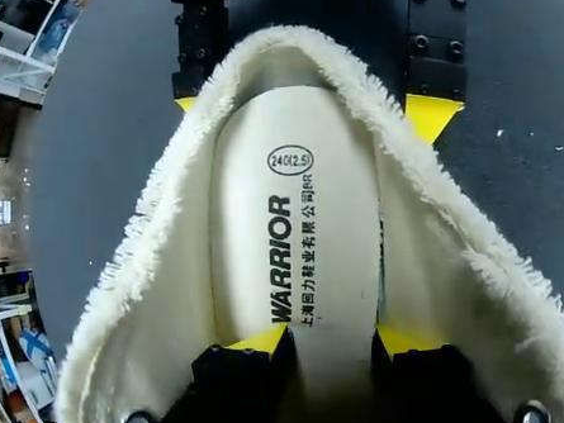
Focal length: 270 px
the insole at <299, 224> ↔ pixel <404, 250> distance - 1.6 inches
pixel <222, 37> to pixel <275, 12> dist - 2.0 inches
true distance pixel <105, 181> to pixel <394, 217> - 7.6 inches
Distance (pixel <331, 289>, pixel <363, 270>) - 0.5 inches
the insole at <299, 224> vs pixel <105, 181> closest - The insole at <299, 224>
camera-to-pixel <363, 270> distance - 3.7 inches
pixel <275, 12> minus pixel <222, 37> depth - 0.9 inches
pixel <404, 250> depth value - 3.1 inches
